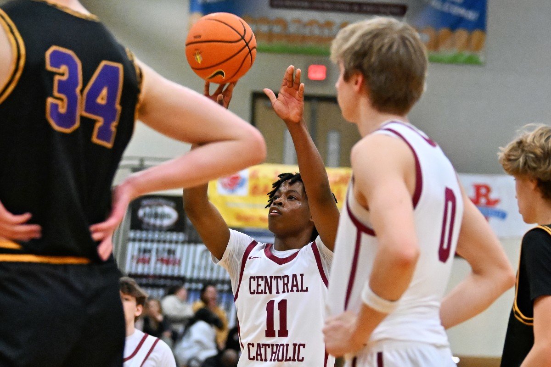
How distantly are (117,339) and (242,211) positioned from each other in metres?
18.7

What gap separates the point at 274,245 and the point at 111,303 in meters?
4.60

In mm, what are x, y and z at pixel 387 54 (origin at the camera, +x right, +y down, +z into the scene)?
(366, -421, 4126)

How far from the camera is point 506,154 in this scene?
6442mm

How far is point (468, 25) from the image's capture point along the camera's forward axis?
86.5 feet

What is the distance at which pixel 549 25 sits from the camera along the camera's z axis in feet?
89.0

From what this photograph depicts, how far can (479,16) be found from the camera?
26.3 metres

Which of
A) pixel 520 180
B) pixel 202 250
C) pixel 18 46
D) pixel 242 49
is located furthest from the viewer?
pixel 202 250

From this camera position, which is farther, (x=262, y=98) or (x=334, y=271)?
(x=262, y=98)

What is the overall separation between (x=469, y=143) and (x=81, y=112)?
23.2 meters

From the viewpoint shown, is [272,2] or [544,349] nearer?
[544,349]

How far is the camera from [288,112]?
6979 millimetres

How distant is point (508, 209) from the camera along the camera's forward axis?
24.2m

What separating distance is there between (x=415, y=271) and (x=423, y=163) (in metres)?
0.36

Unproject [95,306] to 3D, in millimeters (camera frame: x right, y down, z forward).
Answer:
(-507, 347, 3576)

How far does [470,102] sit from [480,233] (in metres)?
22.3

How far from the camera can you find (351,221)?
4.20 meters

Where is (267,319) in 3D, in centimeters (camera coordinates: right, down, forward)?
(-5, 79, 736)

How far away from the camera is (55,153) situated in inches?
139

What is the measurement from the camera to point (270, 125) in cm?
2574

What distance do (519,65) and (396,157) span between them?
23.6 meters

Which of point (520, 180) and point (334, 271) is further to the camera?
point (520, 180)

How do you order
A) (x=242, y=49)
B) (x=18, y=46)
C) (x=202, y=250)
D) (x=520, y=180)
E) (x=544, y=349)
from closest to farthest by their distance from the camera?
(x=18, y=46)
(x=544, y=349)
(x=520, y=180)
(x=242, y=49)
(x=202, y=250)
